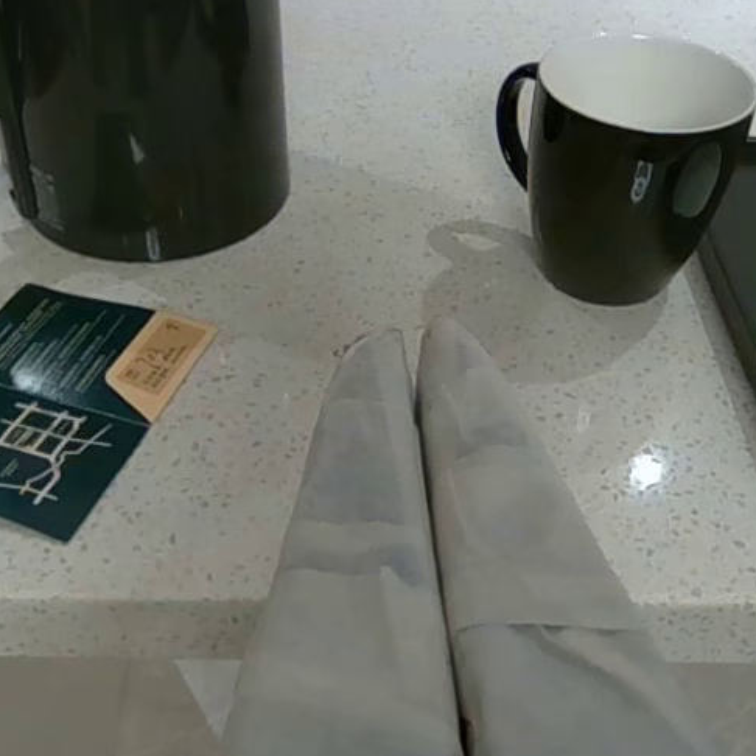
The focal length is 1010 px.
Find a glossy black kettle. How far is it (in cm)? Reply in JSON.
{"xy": [120, 69], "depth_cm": 43.1}
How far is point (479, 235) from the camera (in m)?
0.510
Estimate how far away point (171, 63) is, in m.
0.435
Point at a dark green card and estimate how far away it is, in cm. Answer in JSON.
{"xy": [16, 434], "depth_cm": 40.2}
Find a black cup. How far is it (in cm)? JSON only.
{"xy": [646, 100], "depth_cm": 45.6}
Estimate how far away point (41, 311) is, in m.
0.460
